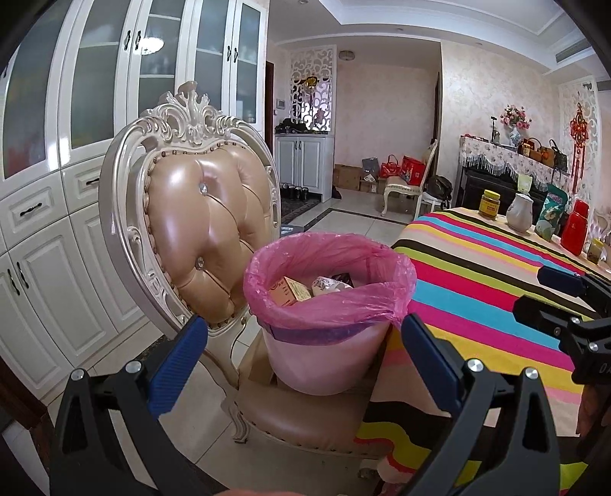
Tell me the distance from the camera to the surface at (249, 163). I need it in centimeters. 53.5 cm
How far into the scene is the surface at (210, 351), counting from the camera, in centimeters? 39.6 cm
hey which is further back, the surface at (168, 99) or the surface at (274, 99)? The surface at (274, 99)
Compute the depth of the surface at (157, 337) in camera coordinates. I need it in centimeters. 108.0 cm
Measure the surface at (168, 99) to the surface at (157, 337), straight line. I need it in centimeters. 123.0 cm
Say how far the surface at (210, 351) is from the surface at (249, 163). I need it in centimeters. 43.0 cm
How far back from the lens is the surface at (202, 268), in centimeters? 39.7 cm
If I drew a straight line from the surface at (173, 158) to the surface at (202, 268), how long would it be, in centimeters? 20.4 cm
